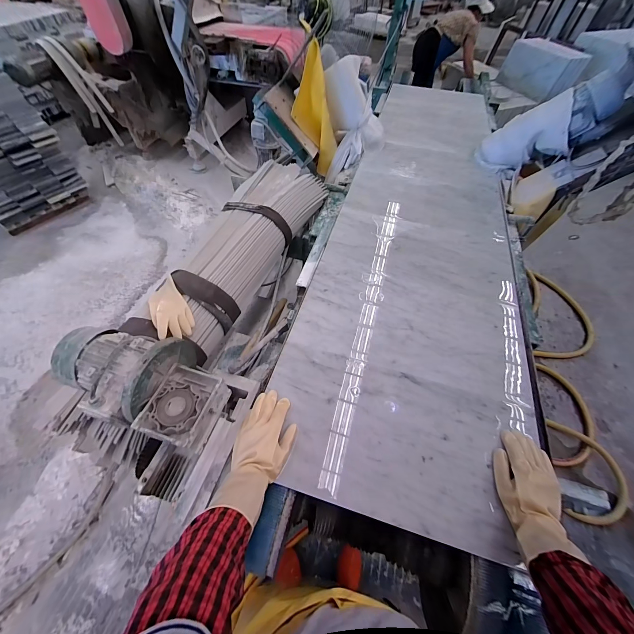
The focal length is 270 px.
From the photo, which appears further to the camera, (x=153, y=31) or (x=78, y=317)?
(x=153, y=31)

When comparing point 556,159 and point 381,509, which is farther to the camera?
point 556,159

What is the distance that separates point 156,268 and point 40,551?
1.483 meters

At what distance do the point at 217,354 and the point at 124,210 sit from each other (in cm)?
199.0

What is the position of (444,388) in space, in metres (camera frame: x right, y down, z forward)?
(0.304, 0.170, 0.637)

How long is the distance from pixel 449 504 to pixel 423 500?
0.049 meters

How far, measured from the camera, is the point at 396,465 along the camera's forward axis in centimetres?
54.3

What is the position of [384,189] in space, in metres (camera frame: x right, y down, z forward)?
(0.279, -0.531, 1.109)

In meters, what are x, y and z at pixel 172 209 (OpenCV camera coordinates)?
(-1.178, -0.872, 2.169)

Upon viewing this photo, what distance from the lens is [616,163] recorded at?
0.885 m

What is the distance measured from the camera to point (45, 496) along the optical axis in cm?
107.9

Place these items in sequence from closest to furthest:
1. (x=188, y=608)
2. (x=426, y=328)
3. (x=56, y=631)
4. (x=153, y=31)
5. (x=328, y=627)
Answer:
(x=188, y=608) < (x=328, y=627) < (x=426, y=328) < (x=56, y=631) < (x=153, y=31)

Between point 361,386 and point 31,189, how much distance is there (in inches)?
103.28

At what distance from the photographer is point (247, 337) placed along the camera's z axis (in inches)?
40.18

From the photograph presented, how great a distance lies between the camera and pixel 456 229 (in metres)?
0.968

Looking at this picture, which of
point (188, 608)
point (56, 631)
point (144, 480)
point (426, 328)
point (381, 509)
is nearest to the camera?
point (188, 608)

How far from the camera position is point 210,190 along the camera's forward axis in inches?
92.70

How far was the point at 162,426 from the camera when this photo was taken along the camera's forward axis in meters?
0.521

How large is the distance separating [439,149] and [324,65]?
656mm

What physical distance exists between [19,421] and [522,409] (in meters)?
2.001

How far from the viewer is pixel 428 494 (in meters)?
0.518

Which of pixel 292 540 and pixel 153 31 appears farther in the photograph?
pixel 153 31

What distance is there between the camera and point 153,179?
2.319m
